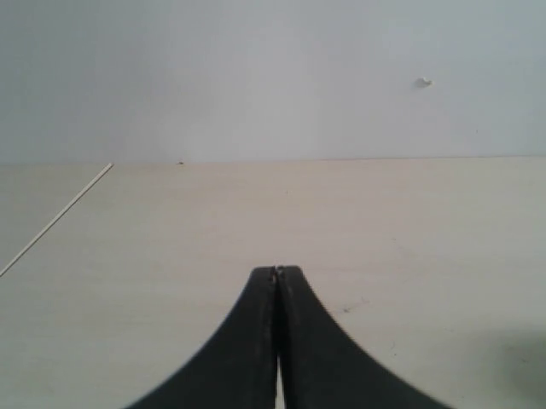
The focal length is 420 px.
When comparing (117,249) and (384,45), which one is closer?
(117,249)

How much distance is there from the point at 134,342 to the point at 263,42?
1.387 feet

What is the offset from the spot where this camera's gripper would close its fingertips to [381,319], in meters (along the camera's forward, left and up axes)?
(0.259, -0.097, -0.088)

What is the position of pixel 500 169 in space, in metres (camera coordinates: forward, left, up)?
(0.628, -0.339, 0.023)

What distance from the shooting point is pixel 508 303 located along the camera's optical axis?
388mm

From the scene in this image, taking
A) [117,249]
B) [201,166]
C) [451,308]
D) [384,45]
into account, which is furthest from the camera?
[201,166]

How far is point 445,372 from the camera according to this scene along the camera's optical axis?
0.33 meters

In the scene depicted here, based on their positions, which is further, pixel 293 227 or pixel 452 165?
pixel 452 165

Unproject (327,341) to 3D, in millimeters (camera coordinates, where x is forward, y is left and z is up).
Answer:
(78, -10, -29)

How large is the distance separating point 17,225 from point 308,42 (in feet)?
1.52

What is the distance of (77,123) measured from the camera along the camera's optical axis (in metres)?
0.69

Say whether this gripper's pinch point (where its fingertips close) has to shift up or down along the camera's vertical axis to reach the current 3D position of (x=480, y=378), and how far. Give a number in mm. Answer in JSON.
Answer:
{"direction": "down", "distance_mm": 115}

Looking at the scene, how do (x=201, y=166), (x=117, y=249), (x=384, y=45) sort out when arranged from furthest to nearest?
(x=201, y=166), (x=384, y=45), (x=117, y=249)

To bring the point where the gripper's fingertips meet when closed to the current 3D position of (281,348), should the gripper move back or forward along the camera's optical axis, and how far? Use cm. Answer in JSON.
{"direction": "back", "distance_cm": 2.3}

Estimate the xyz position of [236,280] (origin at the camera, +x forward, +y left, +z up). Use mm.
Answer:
(435, 36, -99)

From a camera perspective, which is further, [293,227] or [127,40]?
[127,40]

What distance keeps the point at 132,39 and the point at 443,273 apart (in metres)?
0.51

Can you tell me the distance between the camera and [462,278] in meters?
0.42

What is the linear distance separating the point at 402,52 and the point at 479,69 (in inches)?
4.39

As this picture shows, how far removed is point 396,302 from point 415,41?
1.206 feet

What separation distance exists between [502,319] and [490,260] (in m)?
0.09

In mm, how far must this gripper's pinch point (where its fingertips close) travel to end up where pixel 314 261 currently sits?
344

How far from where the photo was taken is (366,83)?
615 millimetres

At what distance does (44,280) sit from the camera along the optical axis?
1.486 ft

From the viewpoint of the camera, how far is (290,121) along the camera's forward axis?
2.153 ft

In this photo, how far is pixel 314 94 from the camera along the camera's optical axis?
63.0 cm

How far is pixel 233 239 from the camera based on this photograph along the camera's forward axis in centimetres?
50.1
